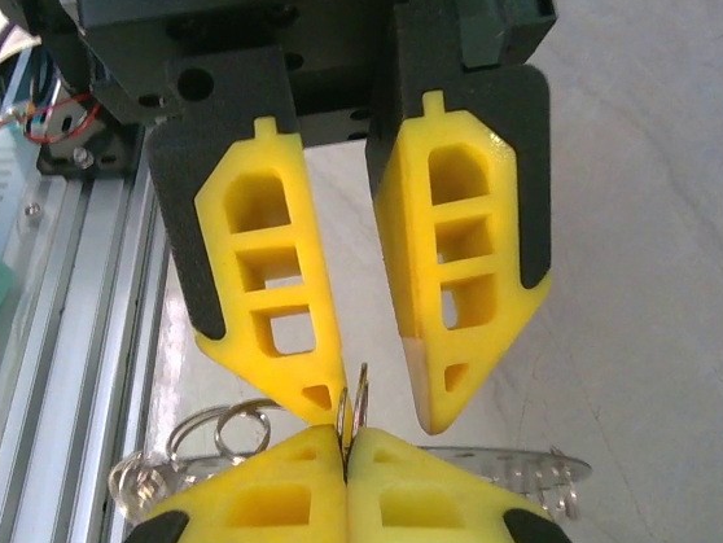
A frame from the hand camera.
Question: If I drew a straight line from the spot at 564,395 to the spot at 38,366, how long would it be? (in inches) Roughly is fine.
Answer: Roughly 12 in

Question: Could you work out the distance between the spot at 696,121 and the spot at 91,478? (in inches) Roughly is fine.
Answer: Roughly 19 in

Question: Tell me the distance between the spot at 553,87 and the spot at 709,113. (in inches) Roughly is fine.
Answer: Roughly 5 in

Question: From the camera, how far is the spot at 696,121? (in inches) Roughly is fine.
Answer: Roughly 16 in

